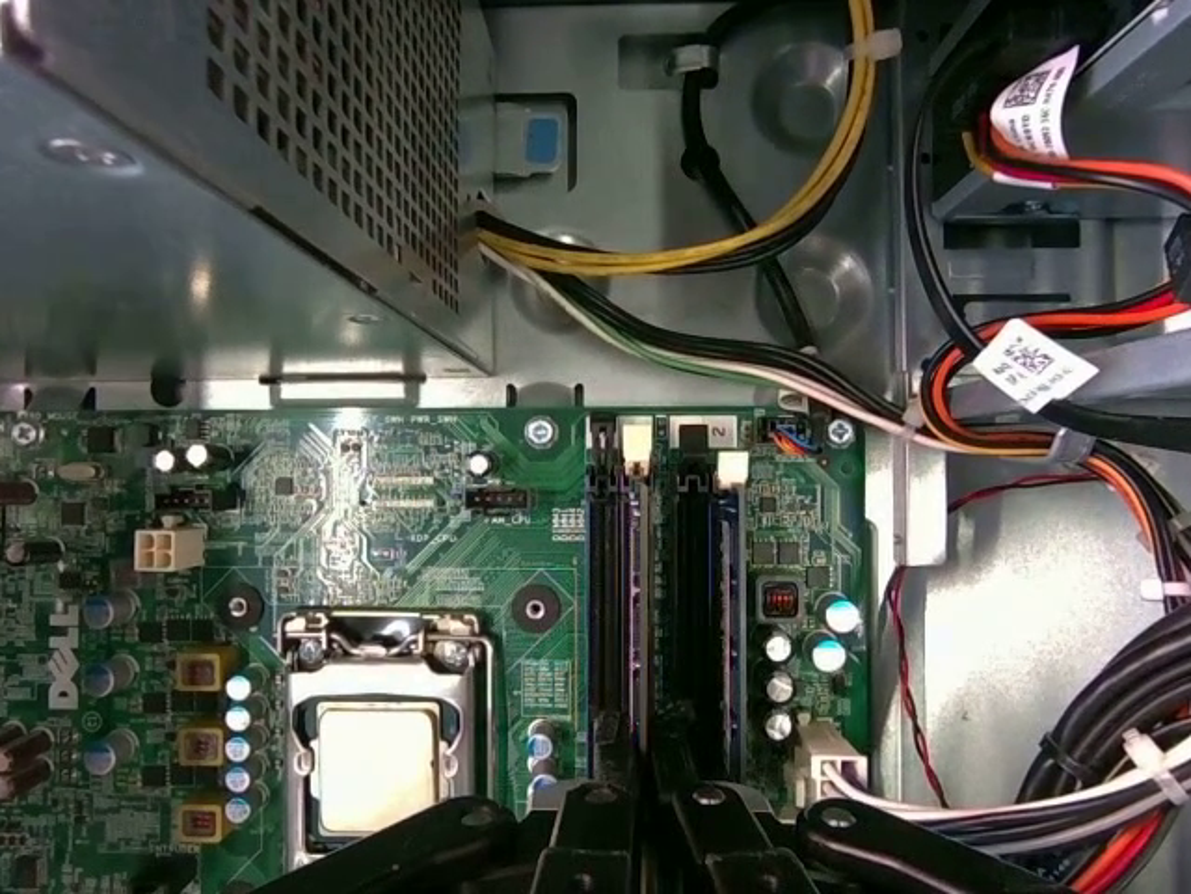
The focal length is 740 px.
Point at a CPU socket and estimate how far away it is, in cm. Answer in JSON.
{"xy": [391, 697], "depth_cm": 17.8}
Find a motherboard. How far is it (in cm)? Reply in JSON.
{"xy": [291, 628], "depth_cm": 18.1}
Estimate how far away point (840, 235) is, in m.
0.190
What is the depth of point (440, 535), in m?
0.183
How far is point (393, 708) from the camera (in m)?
0.176
